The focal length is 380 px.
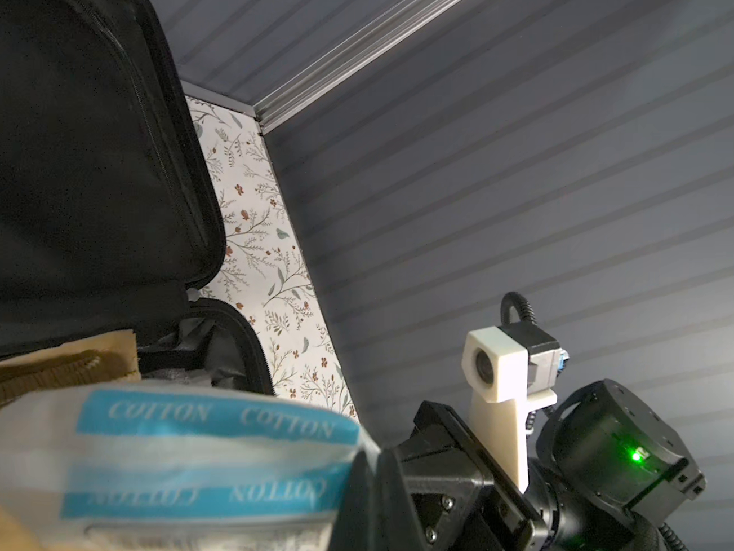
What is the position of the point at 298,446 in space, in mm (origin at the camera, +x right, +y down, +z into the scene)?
(-15, 35, 85)

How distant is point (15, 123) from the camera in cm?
27.2

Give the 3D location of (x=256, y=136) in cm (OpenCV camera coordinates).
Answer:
(-19.5, -23.1, 66.4)

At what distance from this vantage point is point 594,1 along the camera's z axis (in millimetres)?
504

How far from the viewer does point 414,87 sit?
2.043 ft

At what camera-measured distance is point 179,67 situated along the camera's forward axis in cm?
55.5

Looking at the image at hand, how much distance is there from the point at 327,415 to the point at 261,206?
1.882 ft

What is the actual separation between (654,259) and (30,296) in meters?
0.67

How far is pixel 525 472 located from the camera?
23.0 cm

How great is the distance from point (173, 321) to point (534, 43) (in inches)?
23.07

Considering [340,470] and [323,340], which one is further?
[323,340]

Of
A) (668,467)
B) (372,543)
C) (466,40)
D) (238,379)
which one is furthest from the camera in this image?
(466,40)

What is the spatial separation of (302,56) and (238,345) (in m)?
0.49

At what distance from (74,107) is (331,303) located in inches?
19.68

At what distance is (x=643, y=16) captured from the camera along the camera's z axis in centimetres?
48.4

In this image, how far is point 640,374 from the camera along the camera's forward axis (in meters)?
0.54

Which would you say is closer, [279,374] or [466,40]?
[279,374]

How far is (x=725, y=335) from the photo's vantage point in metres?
0.49

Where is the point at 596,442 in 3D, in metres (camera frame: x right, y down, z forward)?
(0.150, 0.101, 0.250)

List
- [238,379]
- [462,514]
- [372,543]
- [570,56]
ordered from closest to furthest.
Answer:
[372,543] → [462,514] → [238,379] → [570,56]

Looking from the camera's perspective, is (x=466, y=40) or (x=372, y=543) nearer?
(x=372, y=543)

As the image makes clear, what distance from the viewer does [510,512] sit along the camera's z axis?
0.700ft

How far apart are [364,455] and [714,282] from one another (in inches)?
24.08
